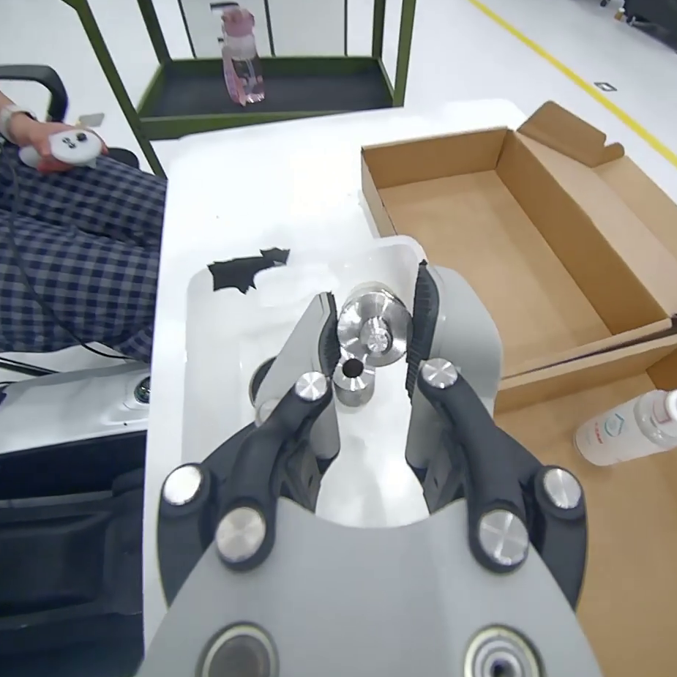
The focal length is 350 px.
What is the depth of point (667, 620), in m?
0.230
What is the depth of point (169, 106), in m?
0.921
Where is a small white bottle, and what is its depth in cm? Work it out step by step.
Location: (654, 422)
Edges: (644, 394), (663, 451)
Span in the image = sqrt((663 - 644)**2 + (451 - 394)**2) = 60 px
Real span ~ 3.9 cm
Distance from the camera = focal length * real span / span in the image = 350 * 3.9 / 60 = 22.8 cm
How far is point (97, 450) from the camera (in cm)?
51.2
